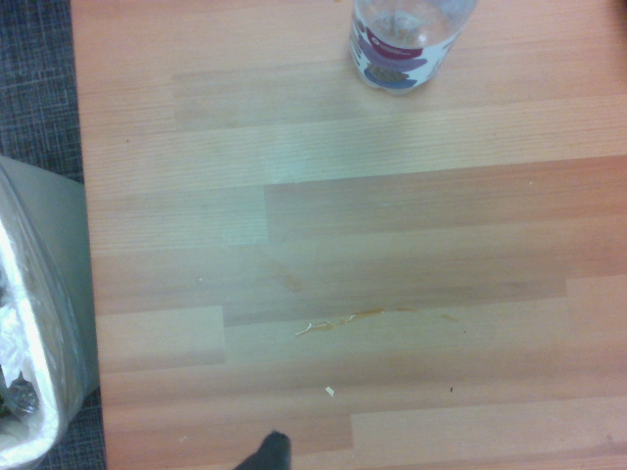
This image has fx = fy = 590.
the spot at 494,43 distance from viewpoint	16.7 inches
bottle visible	yes
